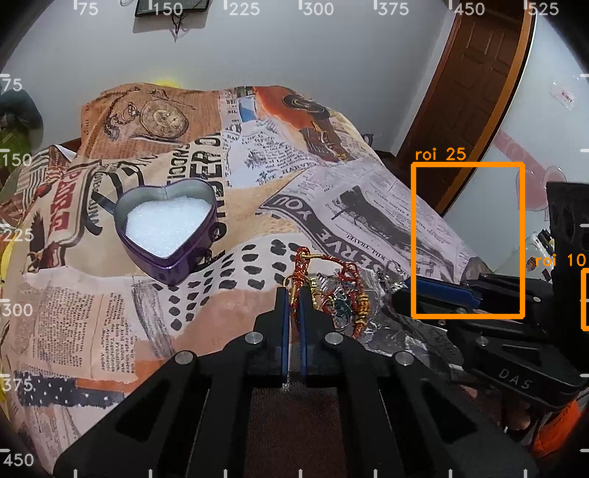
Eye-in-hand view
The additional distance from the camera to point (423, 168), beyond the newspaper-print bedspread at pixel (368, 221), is 149.5 centimeters.
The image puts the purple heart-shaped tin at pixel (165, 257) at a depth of 14.3 centimeters.
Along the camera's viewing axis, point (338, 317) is 13.2 centimeters out.
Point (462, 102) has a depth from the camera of 120.1 centimeters.
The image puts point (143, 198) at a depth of 18.2 centimeters.
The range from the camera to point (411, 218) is 29.6 centimeters.
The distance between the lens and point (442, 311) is 10.6 centimeters.
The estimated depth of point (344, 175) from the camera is 30.2 centimeters.
